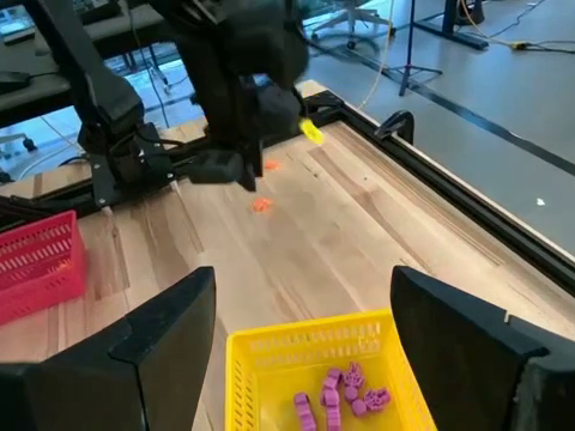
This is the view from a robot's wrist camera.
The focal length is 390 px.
1. Which lies at the greater depth: the yellow tray located at (331, 371) or the small orange trinket located at (264, 205)?
The farther one is the small orange trinket.
2. Which lies at the greater depth: the spot at pixel (296, 20) or the red tray located at (7, 269)?
The farther one is the red tray located at (7, 269).
3. Which lies at the greater depth: the spot at pixel (288, 321) or the wooden table located at (407, 205)?
The farther one is the wooden table located at (407, 205).
4. Which lies at the greater depth: the spot at pixel (90, 207) or the spot at pixel (138, 360)?
The farther one is the spot at pixel (90, 207).
5. Which lies at the greater depth: the spot at pixel (377, 268) or the spot at pixel (457, 84)?
The farther one is the spot at pixel (457, 84).
6. Range to the spot at pixel (150, 217)? Use cm.
I'd estimate 56.4 centimeters.
7. how far apart the spot at pixel (150, 217) and the spot at pixel (90, 207)
Use cm.
Roughly 10.4 centimeters.
